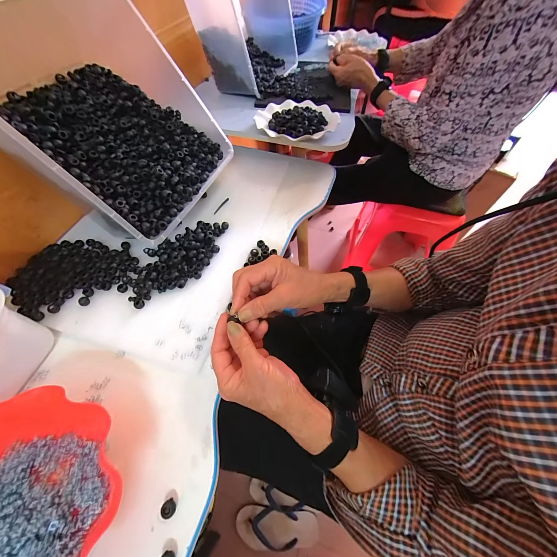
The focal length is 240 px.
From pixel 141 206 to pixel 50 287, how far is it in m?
0.208

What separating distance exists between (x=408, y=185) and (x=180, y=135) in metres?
0.648

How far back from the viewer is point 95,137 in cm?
41.0

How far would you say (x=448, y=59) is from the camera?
20.28 inches

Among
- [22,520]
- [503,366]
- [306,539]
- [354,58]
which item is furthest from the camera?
[306,539]

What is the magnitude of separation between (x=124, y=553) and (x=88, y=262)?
411 millimetres

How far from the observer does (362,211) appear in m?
1.223

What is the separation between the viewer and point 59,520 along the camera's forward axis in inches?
10.23

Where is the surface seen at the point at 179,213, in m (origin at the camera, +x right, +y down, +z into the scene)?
(-0.173, -0.114, 0.419)

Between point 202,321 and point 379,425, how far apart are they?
0.986 ft

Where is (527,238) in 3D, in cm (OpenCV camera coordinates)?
(21.9, -3.5, 21.1)

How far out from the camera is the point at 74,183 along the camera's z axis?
314 mm

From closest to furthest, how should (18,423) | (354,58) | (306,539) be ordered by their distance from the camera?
(18,423) → (354,58) → (306,539)

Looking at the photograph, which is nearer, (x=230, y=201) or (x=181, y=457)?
(x=181, y=457)

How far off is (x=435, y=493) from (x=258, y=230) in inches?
17.95

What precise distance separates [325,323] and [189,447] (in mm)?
243

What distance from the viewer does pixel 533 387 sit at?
6.21 inches

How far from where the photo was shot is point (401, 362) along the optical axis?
0.347 m

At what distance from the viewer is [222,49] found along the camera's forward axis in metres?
0.618

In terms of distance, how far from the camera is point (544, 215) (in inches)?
7.93

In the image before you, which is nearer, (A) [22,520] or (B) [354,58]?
(A) [22,520]

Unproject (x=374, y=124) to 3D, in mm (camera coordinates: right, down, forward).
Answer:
(389, -627, 973)

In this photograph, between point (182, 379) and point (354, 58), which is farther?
point (354, 58)
